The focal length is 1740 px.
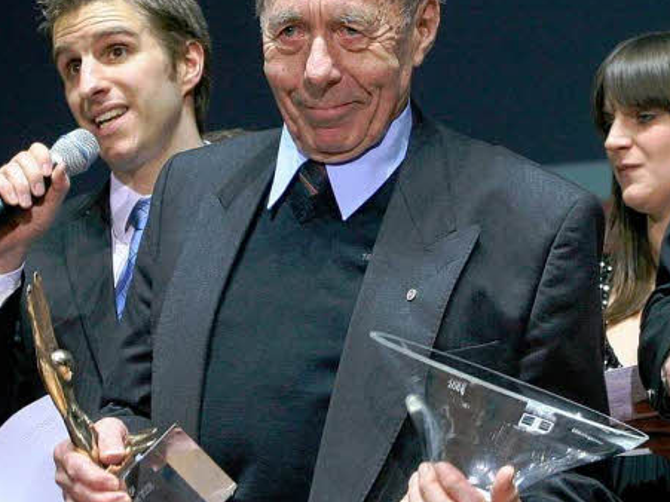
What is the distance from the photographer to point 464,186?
2.22m

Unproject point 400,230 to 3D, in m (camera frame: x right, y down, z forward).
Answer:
(0.08, -0.02, 2.16)

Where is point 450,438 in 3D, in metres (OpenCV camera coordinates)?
(0.12, 0.20, 1.86)

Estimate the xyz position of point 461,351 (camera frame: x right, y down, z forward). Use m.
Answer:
(0.15, 0.12, 2.08)

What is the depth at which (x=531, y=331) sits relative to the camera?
2119mm

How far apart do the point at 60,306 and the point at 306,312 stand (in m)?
0.77

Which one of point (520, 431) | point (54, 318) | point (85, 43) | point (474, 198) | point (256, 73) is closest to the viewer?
point (520, 431)

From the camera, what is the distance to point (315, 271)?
2198mm

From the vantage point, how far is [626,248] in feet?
11.7

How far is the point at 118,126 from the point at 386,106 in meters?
1.01

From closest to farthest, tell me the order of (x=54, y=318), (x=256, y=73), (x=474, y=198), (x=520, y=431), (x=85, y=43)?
(x=520, y=431) → (x=474, y=198) → (x=54, y=318) → (x=85, y=43) → (x=256, y=73)

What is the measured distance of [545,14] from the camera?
13.3ft

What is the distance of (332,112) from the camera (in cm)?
224

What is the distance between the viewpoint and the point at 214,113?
4507mm

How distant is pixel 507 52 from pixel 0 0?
5.75 feet

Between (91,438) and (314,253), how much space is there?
1.22 ft

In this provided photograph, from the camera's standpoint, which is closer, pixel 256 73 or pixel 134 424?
pixel 134 424

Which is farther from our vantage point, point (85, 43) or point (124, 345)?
point (85, 43)

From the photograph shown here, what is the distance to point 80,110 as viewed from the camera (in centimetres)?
323

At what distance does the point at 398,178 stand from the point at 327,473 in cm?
42

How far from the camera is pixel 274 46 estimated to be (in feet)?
7.46

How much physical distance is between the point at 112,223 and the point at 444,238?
3.36 feet

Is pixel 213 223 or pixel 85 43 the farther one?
pixel 85 43
